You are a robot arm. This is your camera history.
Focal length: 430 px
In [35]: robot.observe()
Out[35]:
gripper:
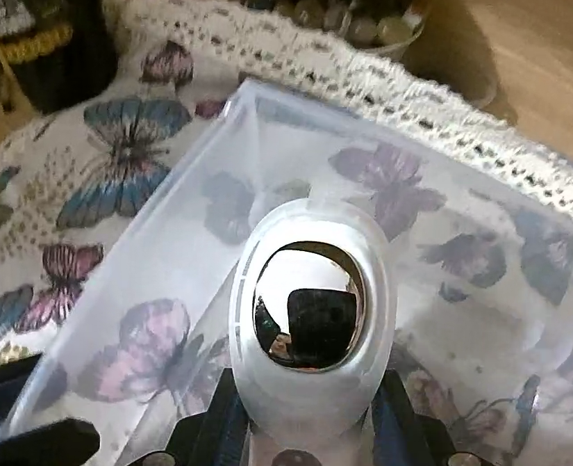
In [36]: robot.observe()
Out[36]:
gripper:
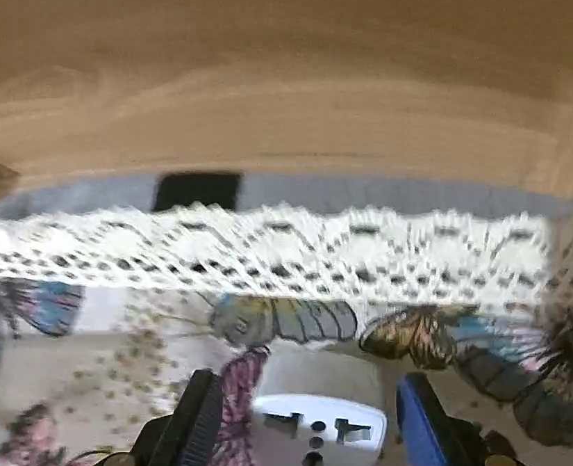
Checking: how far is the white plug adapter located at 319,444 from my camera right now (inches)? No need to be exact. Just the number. 4
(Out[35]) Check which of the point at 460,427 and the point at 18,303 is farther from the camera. point at 18,303
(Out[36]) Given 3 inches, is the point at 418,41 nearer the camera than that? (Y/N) N.
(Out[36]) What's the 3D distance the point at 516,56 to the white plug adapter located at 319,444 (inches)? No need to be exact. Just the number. 7
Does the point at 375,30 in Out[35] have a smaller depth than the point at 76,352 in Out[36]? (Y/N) N.
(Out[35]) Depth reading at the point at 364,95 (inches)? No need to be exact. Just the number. 8
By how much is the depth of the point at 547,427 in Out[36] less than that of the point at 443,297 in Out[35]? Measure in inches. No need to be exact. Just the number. 2
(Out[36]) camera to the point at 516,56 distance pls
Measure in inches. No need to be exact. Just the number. 6
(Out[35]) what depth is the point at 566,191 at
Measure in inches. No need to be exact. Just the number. 7
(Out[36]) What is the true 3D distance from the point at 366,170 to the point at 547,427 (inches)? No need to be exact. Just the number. 6
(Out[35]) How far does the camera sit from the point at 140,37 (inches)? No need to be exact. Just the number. 9
